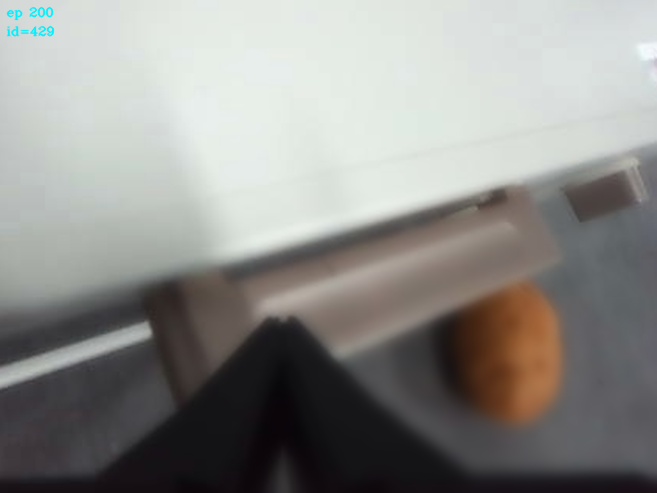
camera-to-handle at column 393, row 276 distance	18cm
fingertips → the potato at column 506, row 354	31cm
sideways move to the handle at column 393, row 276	Right by 3cm
